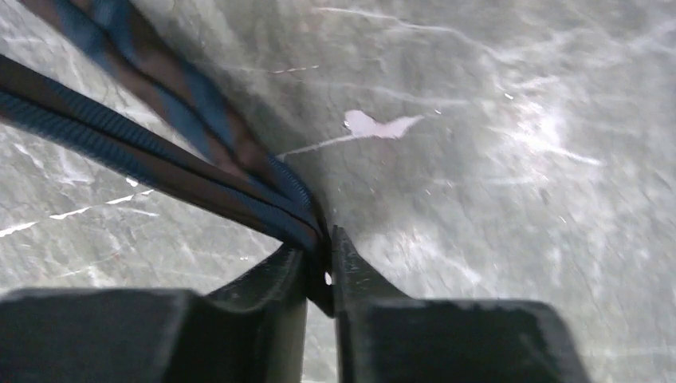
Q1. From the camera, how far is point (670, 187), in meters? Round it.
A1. Close to 0.15 m.

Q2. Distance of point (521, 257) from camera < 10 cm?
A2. No.

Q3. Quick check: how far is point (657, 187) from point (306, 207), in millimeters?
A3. I'd say 156 mm.

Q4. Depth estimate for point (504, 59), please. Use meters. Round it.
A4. 0.14 m from the camera.

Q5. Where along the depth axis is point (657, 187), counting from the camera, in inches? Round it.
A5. I'd say 6 in.

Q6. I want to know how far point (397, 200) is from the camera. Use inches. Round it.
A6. About 7 in from the camera.

